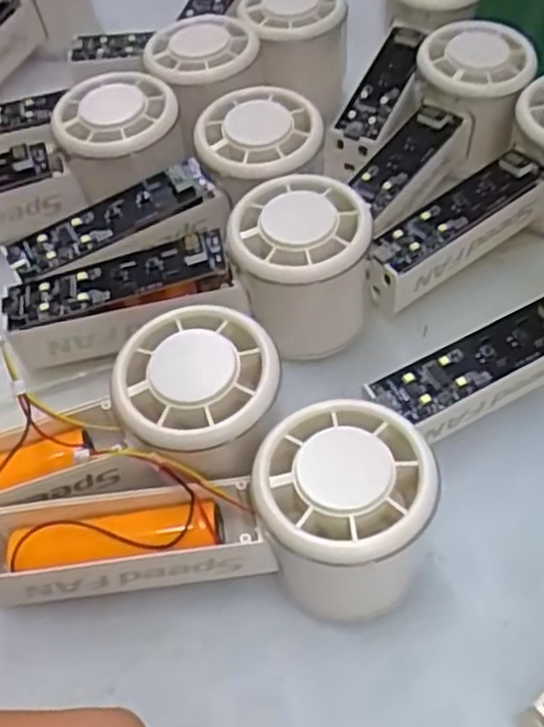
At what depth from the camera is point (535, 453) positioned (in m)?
0.31

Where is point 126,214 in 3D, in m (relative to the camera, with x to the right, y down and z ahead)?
(-0.064, -0.065, 0.336)

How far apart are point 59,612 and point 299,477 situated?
0.10m

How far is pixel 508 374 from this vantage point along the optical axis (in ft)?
0.96

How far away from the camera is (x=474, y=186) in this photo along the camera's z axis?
1.151ft

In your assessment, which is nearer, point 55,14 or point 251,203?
point 251,203

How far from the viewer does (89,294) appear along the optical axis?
0.31 meters

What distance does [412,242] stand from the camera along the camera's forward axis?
333mm

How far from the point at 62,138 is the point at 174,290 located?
98 millimetres

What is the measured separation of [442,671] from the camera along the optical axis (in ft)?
0.84

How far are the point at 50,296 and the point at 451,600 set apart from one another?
195mm

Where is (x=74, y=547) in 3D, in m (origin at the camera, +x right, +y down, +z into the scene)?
(-0.066, 0.061, 0.252)

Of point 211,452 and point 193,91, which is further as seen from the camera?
point 193,91

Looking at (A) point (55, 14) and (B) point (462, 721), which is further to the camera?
(A) point (55, 14)

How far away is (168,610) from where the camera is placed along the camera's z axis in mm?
265

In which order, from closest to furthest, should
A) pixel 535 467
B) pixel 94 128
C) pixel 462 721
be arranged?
pixel 462 721 → pixel 535 467 → pixel 94 128

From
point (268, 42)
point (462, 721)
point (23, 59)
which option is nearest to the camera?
point (462, 721)

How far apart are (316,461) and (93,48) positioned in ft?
0.99

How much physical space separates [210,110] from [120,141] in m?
0.04

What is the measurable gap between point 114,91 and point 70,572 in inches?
8.81

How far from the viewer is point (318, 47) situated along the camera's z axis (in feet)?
1.33

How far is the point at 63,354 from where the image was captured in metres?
0.32

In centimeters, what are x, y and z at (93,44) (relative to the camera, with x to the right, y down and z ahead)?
(-10.0, -17.8, 42.9)
